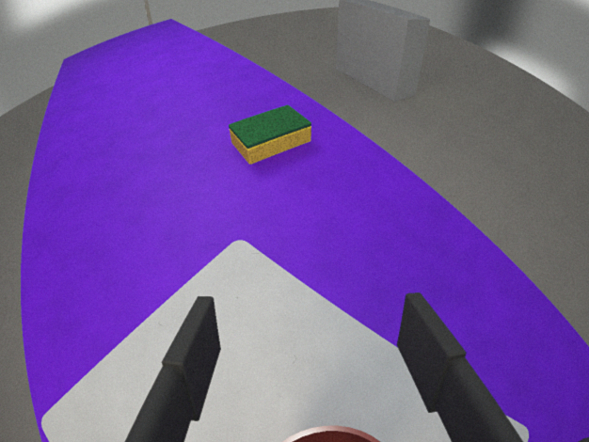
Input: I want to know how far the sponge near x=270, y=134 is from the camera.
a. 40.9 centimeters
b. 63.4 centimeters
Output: a.
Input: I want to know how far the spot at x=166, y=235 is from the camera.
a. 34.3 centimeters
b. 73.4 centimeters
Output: a.
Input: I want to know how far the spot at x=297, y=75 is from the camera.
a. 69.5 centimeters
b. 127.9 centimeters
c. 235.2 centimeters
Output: c.
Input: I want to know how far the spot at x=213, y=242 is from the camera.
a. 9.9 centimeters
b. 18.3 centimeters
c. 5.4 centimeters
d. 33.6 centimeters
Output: d.
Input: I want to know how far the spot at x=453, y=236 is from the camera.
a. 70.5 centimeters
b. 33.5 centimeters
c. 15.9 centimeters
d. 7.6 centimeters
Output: b.
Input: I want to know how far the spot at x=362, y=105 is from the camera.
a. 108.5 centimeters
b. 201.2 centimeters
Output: b.
